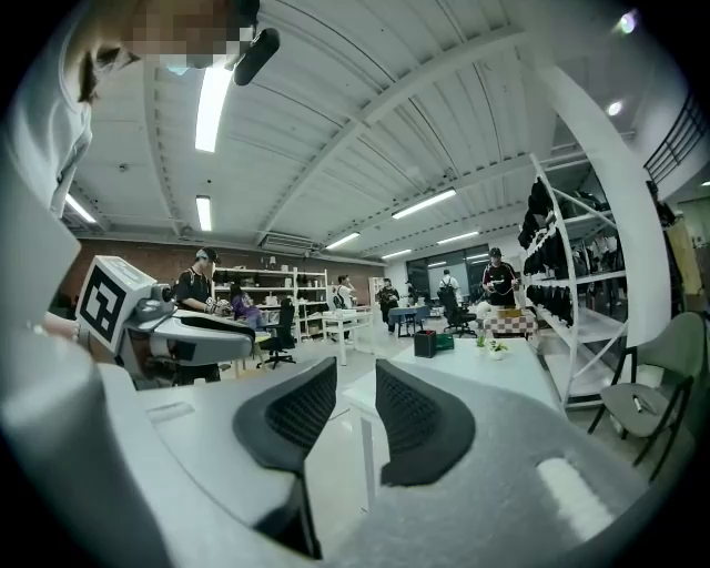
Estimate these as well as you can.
Tell me the distance between the camera and the pen holder at (425,343).
[A] 0.40 m [B] 0.72 m
=> B
How far back from the lens is the point at (233,192)?
[A] 1.04 m [B] 2.18 m [C] 0.24 m [D] 0.50 m
=> B
depth of the point at (249,291)
[A] 3.86 m [B] 2.03 m [C] 1.07 m
=> A
Depth reading at the point at (477,288)?
[A] 6.50 m [B] 4.50 m
=> B
How far off is the point at (480,143) from whoever took this picture?
[A] 0.44 m [B] 1.53 m [C] 0.82 m [D] 0.23 m
=> B
Need depth of the point at (485,305) from the camera.
[A] 10.67 m [B] 6.02 m [C] 3.40 m
=> C
Does the point at (257,224) or the point at (288,151) sit farther from the camera?
[A] the point at (288,151) [B] the point at (257,224)
=> B
Quick check: how far is the point at (477,288) from the pen holder at (425,343)?
[A] 8.00 m [B] 5.08 m [C] 3.22 m
=> B
